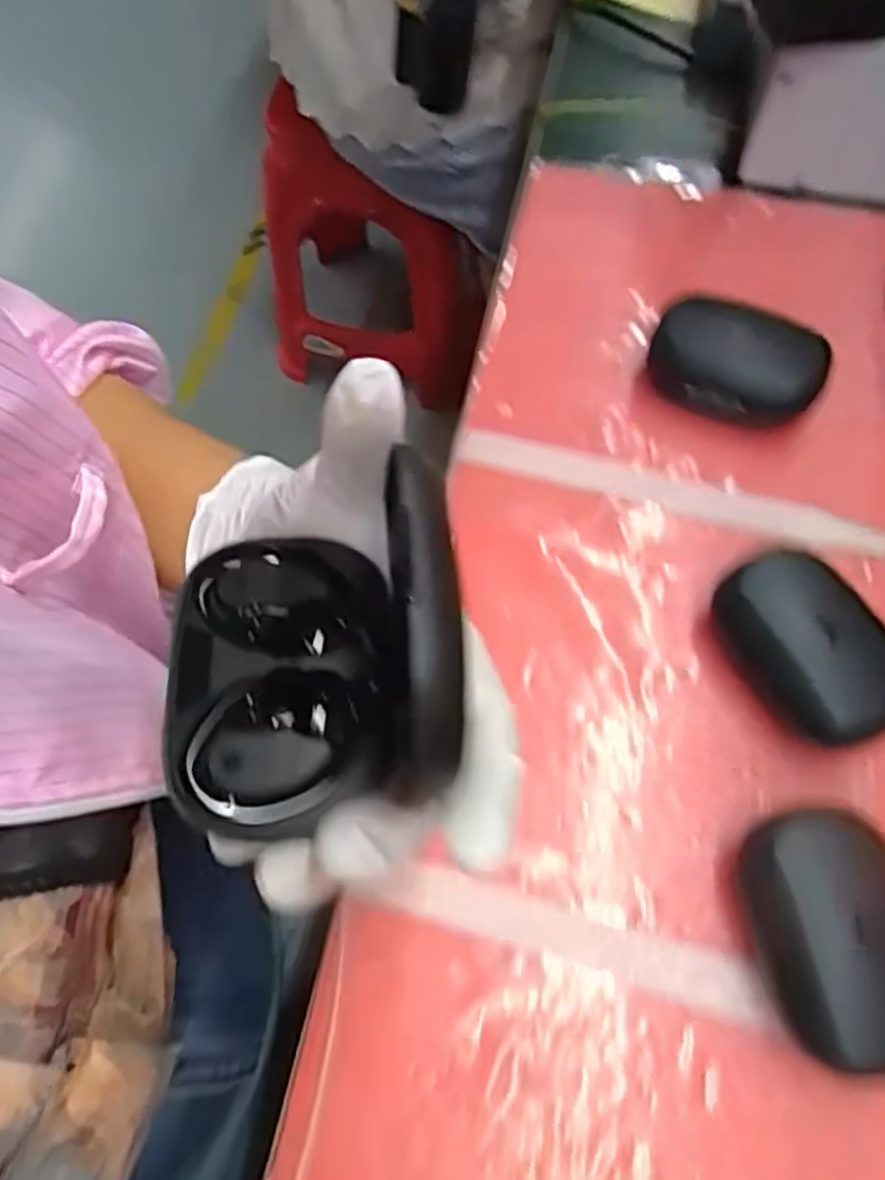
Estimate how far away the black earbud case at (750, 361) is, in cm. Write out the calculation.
Edge pixels: (652, 334), (822, 391)
Real span: about 8.9 cm
Span in pixels = sqrt((822 - 652)^2 + (391 - 334)^2) = 179 px
Focal length: about 770 px
Depth = focal length * real span / span in pixels = 770 * 8.9 / 179 = 38.3 cm
